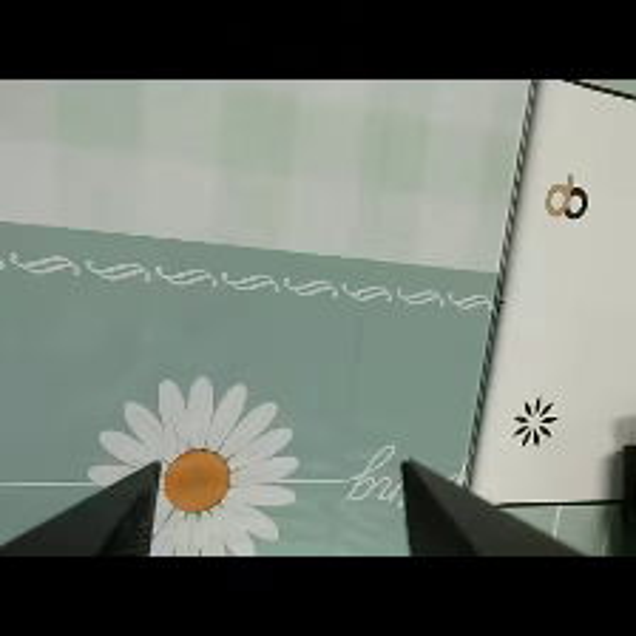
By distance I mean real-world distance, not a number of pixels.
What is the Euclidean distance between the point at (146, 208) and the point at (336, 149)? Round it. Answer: They're about 0.11 m apart.
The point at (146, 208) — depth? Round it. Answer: The depth is 0.34 m.
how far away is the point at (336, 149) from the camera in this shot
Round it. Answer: It's 0.36 m away.
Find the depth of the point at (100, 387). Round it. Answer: It's about 0.34 m away.
